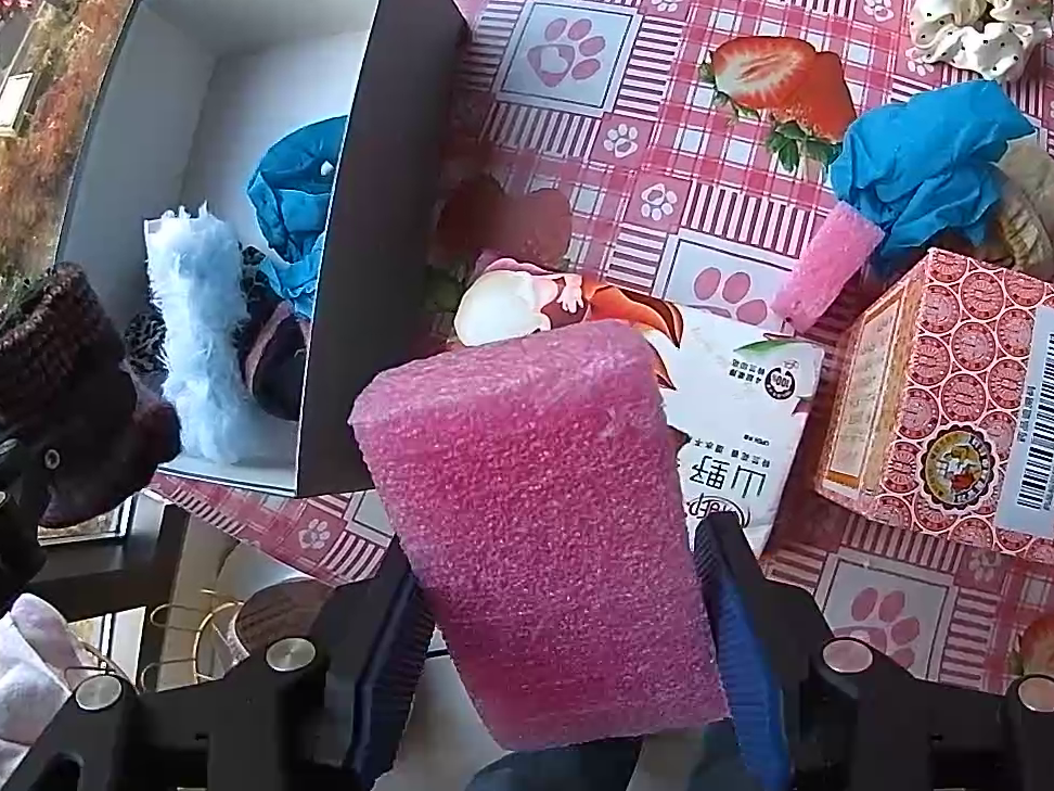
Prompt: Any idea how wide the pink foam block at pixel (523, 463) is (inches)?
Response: 1.7

